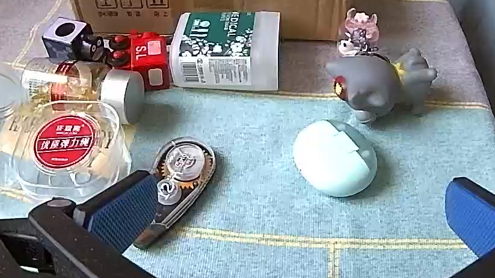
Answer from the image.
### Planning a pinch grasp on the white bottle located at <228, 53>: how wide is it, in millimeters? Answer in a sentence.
To grasp the white bottle located at <228, 53>, the gripper must open about 84 mm.

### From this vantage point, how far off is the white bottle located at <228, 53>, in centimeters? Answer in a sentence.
From where the picture was taken, the white bottle located at <228, 53> is about 33.0 cm away.

